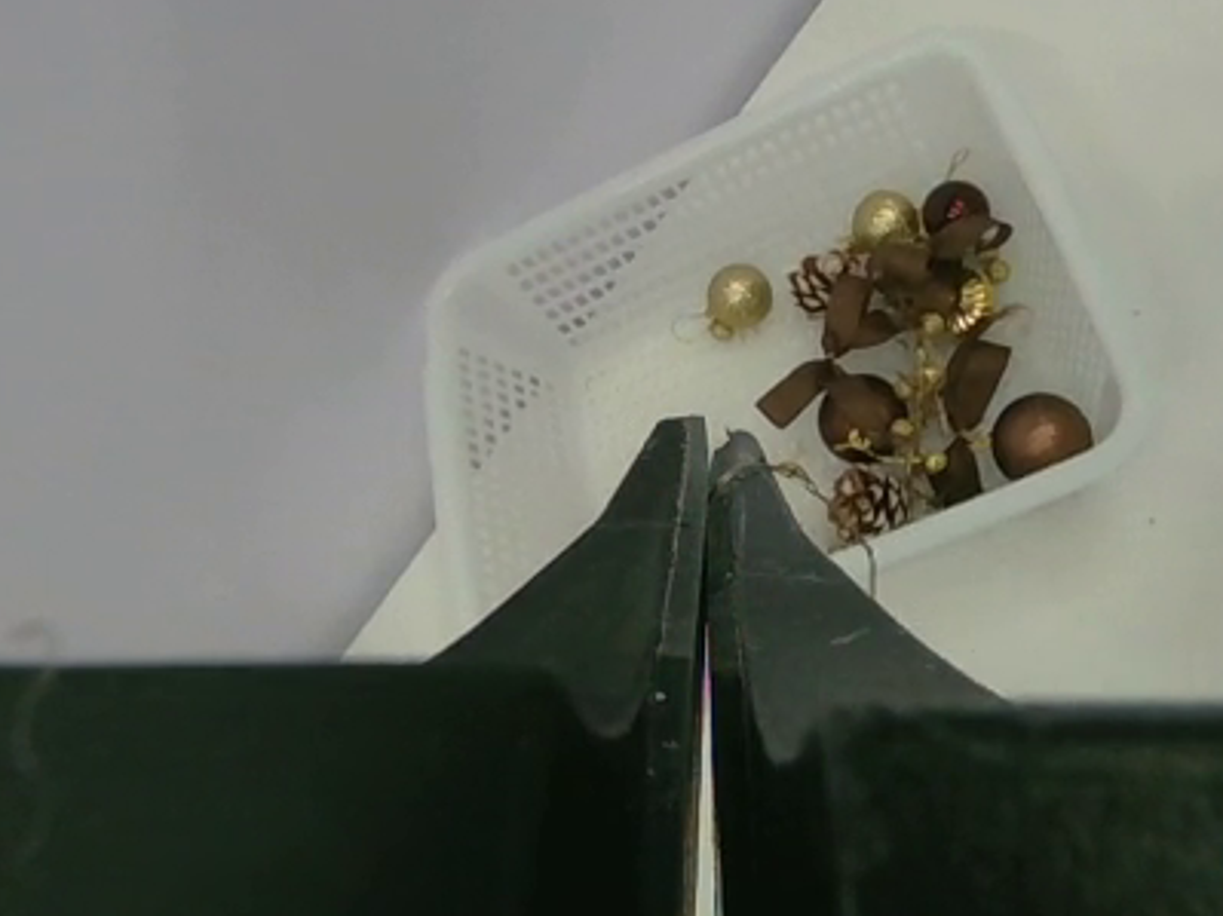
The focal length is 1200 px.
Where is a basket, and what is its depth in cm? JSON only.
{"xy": [568, 338], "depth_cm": 75.0}
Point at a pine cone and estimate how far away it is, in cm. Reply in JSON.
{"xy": [868, 503], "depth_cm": 59.6}
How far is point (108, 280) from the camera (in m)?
0.56
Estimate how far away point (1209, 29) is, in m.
0.68
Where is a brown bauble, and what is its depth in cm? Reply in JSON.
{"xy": [1037, 430], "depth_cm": 56.7}
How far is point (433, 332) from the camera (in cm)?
68.8
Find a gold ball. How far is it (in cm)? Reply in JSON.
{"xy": [737, 292], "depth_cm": 69.4}
